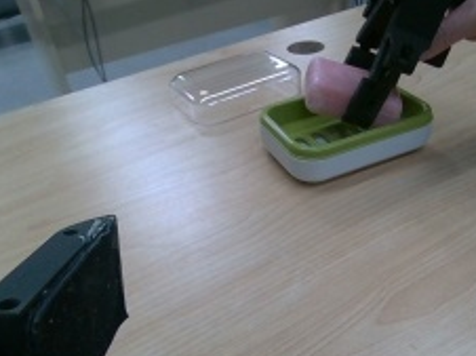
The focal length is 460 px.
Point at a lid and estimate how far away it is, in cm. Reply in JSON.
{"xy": [234, 83], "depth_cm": 49.2}
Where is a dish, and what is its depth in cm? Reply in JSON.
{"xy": [344, 144], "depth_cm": 35.3}
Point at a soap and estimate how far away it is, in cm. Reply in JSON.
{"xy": [331, 83], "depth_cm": 36.1}
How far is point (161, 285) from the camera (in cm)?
30.8
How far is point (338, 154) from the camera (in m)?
0.35
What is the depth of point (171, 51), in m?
1.56
